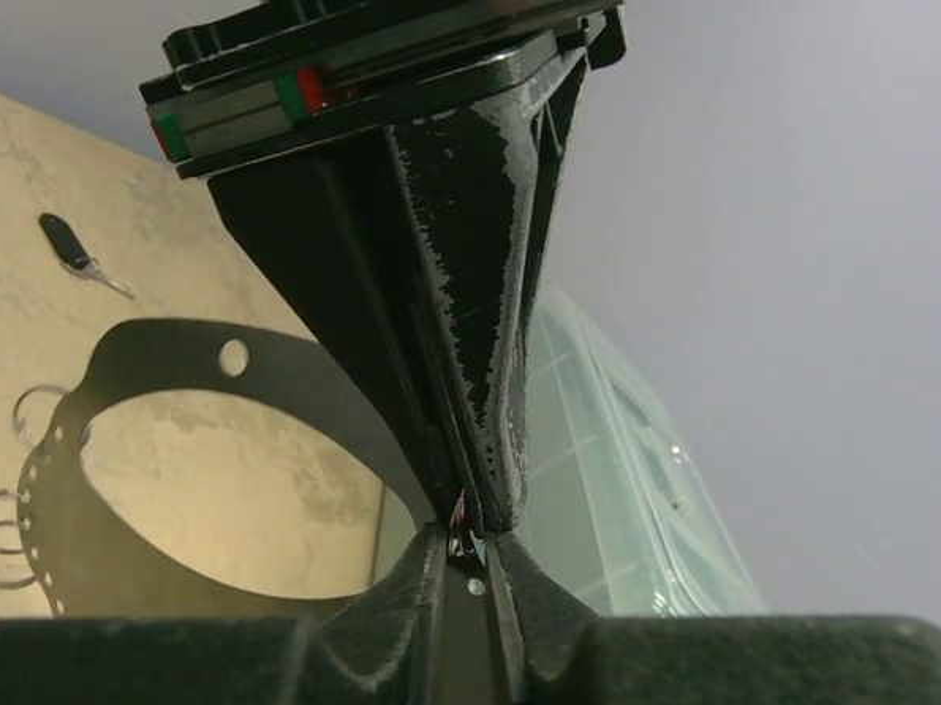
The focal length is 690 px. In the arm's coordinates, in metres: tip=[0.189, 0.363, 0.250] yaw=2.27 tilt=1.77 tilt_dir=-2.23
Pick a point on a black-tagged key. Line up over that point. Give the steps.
Black-tagged key: at (70, 242)
Going straight down, the gripper lands: below the image
Offset right in the image ~ -0.172 m
Offset up in the image ~ 0.358 m
Image right, in the arm's axes = (cos(yaw), sin(yaw)) = (cos(2.27), sin(2.27)) = (-0.644, 0.765)
Image up, in the arm's axes = (-sin(yaw), cos(yaw)) = (-0.765, -0.644)
Move = offset right * image right + offset up * image up = -0.172 * (-0.644, 0.765) + 0.358 * (-0.765, -0.644) = (-0.163, -0.362) m
New position = tip + move = (0.189, 0.363) + (-0.163, -0.362) = (0.026, 0.001) m
Distance to move = sqrt((-0.163)**2 + (-0.362)**2) = 0.397 m
Already lined up (within 0.02 m)? 0.397 >= 0.02, so no
